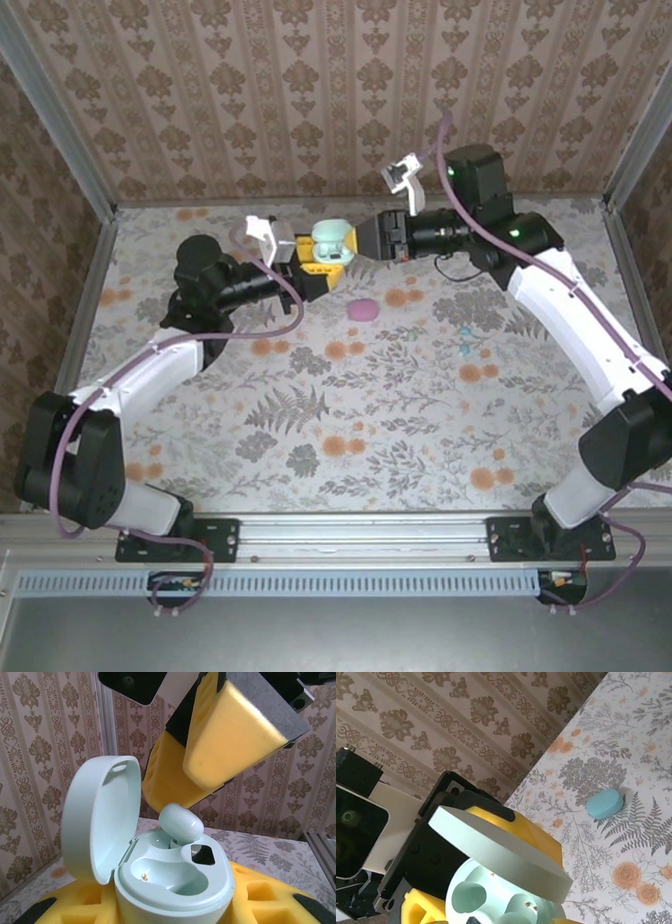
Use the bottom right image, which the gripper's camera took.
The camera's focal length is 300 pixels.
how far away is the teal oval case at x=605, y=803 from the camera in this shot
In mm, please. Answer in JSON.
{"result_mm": 492}
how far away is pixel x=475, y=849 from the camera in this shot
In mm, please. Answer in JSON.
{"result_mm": 97}
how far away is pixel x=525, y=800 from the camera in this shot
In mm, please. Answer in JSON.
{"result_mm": 680}
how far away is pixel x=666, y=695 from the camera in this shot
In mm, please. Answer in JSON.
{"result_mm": 550}
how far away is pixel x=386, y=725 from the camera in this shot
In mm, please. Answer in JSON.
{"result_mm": 623}
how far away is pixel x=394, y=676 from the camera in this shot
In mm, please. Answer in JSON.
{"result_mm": 595}
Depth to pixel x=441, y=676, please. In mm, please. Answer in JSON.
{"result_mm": 631}
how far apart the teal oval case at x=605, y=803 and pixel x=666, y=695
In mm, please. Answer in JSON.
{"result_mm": 236}
